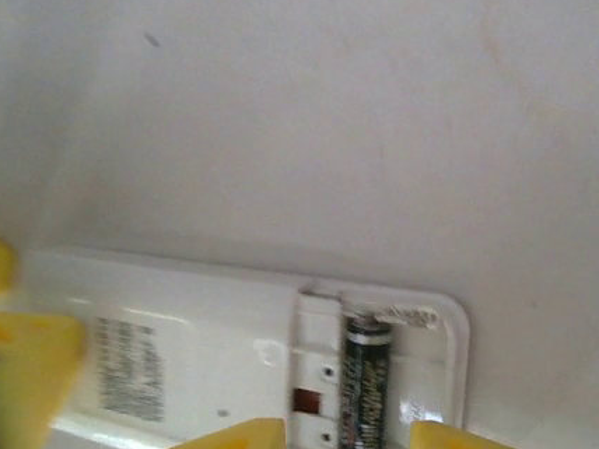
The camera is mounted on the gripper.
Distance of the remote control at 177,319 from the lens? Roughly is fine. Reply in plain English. Roughly 5 inches.
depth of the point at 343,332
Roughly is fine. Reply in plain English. About 5 inches.
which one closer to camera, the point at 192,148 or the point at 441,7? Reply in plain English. That's the point at 441,7.
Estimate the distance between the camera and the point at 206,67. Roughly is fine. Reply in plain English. 6 inches, roughly.
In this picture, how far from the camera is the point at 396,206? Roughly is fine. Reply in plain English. Roughly 5 inches from the viewpoint.
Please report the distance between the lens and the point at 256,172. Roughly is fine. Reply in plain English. It's 6 inches away.
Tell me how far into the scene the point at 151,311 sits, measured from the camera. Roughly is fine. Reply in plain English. Somewhere near 5 inches.
